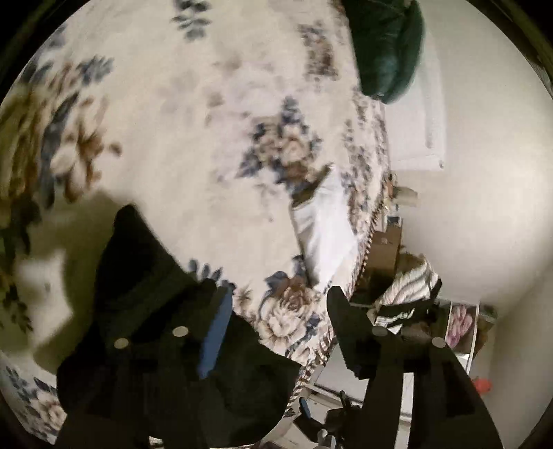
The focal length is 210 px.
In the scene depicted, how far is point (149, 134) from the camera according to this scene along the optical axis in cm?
15.6

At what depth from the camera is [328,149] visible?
0.449 meters

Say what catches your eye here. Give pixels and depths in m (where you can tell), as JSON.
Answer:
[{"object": "small black garment", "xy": [145, 311]}, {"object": "floral bedspread", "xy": [207, 121], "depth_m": 0.204}, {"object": "white folded cloth", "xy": [321, 225], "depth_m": 0.384}, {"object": "dark green cushion", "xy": [387, 48]}]

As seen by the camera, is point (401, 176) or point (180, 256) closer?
point (180, 256)

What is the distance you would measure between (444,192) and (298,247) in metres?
1.656

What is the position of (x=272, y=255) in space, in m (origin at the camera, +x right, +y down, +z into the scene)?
(-0.008, 0.037, 0.335)

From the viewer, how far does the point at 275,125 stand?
294 mm

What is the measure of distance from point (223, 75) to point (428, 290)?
6.583 feet

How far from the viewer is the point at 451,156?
1.090 meters

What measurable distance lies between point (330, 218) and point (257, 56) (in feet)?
1.050

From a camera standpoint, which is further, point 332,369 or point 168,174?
point 332,369

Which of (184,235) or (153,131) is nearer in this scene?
(153,131)

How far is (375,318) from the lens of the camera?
148.6 centimetres

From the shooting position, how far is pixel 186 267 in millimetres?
216

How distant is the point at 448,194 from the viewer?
1.307 metres

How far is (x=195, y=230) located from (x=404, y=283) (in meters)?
1.819

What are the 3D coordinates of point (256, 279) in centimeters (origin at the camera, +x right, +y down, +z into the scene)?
(-3.1, 7.1, 31.5)

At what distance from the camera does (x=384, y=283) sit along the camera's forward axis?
1759mm
